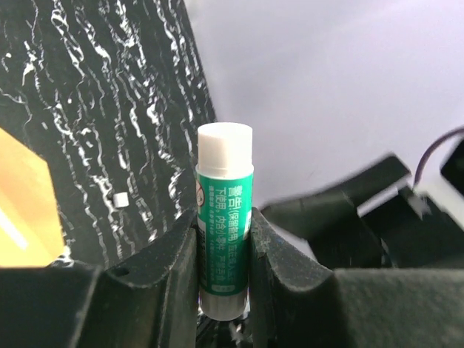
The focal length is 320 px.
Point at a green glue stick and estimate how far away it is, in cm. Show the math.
Location: (224, 181)
Edges: (198, 221), (250, 221)
Size in the image = 250 - 198 = 52 px
True size ≈ 1.8 cm
Depth = focal length * true size / size in the image = 320 * 1.8 / 52 = 11.1 cm
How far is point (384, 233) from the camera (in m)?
0.249
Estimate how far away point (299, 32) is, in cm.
71.9
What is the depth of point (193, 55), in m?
0.788
